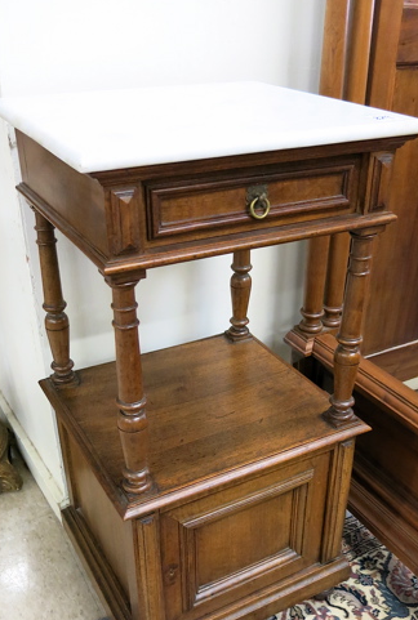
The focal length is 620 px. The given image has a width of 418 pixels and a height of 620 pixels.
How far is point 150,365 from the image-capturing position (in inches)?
53.8

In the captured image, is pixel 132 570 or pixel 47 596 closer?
pixel 132 570

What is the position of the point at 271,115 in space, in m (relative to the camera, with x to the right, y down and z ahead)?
(0.10, -0.30, 0.96)

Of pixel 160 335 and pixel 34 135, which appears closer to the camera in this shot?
pixel 34 135

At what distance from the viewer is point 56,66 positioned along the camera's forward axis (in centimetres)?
114

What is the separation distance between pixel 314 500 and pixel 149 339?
20.6 inches

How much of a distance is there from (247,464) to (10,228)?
68cm

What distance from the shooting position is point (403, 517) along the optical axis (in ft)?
4.59

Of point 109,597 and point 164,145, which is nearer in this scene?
point 164,145

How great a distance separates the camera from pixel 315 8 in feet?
4.47

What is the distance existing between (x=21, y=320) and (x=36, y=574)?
1.96ft

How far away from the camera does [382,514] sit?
144 centimetres

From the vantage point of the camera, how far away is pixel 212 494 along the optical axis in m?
1.07

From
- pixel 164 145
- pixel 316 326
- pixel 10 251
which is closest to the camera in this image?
pixel 164 145

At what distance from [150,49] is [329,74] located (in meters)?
0.40

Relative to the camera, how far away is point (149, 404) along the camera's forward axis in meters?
1.24

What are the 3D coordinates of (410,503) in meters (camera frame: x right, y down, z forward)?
(0.46, 0.44, 1.39)

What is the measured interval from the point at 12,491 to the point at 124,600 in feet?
1.96

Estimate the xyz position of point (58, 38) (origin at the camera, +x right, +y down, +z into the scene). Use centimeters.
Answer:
(-27, -48, 112)

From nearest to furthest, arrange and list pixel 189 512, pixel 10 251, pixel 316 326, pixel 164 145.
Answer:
1. pixel 164 145
2. pixel 189 512
3. pixel 10 251
4. pixel 316 326

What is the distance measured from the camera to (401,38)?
1.39 meters

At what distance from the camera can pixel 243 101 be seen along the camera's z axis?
3.53ft

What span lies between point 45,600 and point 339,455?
740 millimetres
